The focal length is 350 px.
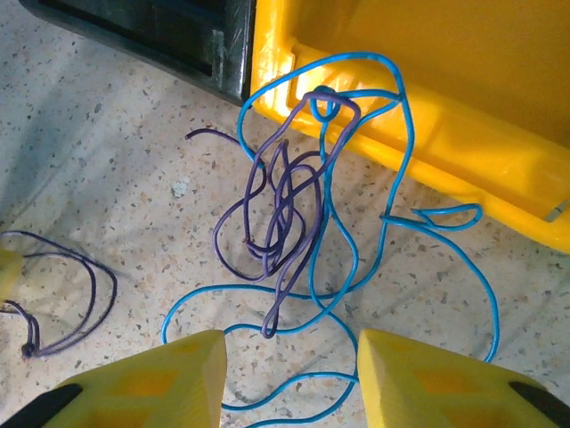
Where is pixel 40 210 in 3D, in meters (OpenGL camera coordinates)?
(-0.125, 0.003, -0.175)

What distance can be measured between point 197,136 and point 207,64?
0.139ft

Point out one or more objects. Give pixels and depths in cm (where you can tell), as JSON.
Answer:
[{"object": "counter", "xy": [107, 160], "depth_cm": 17.2}, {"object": "bin", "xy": [444, 89]}]

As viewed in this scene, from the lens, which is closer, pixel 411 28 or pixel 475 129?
pixel 475 129

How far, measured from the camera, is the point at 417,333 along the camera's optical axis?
13.7cm

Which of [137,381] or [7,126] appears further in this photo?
[7,126]

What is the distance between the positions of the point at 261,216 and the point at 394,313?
0.225ft

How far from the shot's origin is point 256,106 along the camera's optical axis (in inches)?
4.99

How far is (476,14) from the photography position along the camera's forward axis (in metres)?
0.143

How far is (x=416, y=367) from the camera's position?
7.0 centimetres

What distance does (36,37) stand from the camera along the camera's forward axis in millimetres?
189

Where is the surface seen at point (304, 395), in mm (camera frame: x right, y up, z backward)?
(7, -73, -142)

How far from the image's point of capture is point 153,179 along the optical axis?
166 mm

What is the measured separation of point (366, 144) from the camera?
117 mm

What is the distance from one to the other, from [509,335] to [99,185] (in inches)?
7.52

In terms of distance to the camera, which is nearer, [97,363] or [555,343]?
[555,343]

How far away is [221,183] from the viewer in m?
0.159

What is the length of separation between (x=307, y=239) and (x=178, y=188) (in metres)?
0.067
